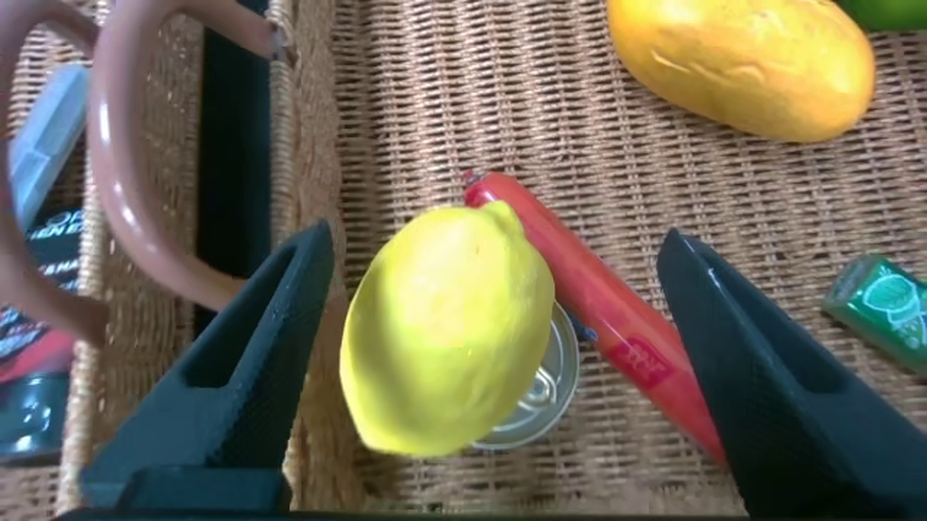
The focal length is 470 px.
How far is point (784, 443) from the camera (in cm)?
8.0
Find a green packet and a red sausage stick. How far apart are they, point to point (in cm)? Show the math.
Green packet: pixel (884, 307), depth ≈ 19.3 cm
Red sausage stick: pixel (616, 326), depth ≈ 19.4 cm
Offset across the image ≈ 11.2 cm
Depth offset = 19.4 - 19.3 = 0.1 cm
Straight-line distance = √(offset across the image² + depth offset²) = √(11.2² + 0.1²) = 11.2 cm
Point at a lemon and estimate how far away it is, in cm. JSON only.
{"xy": [446, 330], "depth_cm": 11.4}
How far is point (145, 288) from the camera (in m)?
0.200
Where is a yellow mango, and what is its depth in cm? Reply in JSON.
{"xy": [746, 58], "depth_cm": 19.1}
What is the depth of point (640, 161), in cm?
23.7
